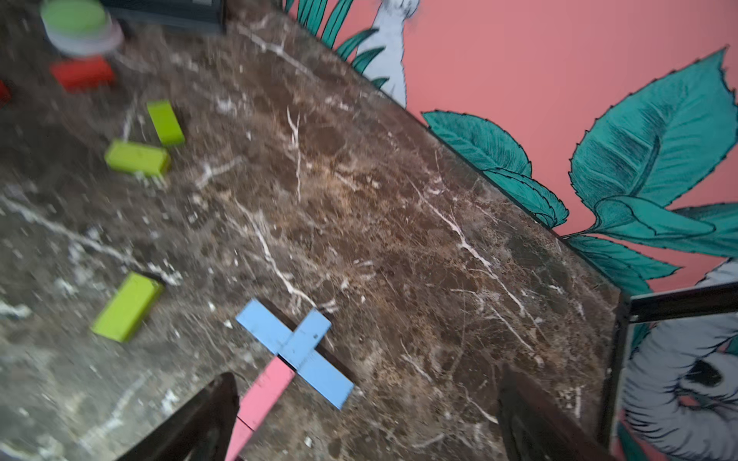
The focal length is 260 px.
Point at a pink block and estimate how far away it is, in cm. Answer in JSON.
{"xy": [270, 385], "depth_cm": 27.5}
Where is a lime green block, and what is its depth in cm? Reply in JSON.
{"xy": [116, 324], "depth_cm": 26.0}
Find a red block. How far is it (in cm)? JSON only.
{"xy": [80, 74], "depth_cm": 34.9}
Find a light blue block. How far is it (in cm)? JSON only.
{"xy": [311, 330], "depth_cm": 30.5}
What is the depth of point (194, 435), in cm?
7.1
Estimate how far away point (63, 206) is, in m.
0.301
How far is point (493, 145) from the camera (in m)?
0.474
